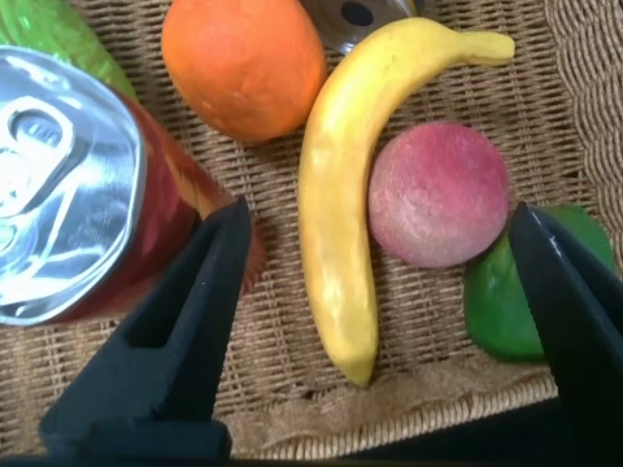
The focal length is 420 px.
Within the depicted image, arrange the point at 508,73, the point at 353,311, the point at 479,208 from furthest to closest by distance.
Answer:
the point at 508,73 → the point at 353,311 → the point at 479,208

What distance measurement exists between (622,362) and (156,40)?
0.26 m

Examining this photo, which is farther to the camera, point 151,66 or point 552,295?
point 151,66

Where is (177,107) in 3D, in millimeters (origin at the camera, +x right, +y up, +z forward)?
(-74, 71, 243)

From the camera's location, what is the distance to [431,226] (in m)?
0.18

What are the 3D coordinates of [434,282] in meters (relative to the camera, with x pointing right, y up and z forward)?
(0.071, -0.028, 0.239)

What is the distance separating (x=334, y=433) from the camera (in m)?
0.17

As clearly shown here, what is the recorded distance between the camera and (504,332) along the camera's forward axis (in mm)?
190

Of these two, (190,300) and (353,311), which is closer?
(190,300)

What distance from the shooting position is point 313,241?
20.0cm

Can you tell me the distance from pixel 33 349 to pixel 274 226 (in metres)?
0.14

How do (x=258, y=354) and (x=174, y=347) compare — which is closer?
(x=174, y=347)

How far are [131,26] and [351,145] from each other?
15.2cm

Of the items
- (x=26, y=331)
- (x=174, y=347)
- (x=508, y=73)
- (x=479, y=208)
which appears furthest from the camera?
(x=508, y=73)

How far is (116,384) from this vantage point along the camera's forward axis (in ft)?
0.23

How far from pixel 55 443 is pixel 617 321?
10.3 centimetres

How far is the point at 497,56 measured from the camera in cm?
21.4

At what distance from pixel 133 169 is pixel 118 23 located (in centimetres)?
20.4

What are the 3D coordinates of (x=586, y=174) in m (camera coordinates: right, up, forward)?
(0.170, 0.037, 0.246)

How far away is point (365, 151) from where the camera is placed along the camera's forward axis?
19.4cm

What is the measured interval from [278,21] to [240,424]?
0.19m

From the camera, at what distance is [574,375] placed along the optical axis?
0.09m

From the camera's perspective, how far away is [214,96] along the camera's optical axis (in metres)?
0.18
